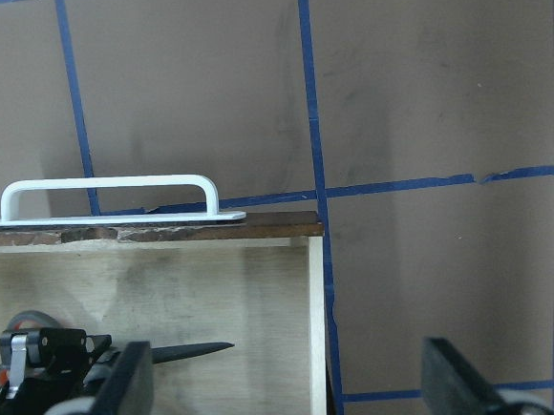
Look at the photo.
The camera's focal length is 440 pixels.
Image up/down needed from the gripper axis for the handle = up
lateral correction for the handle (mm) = left by 197
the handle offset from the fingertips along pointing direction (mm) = 183
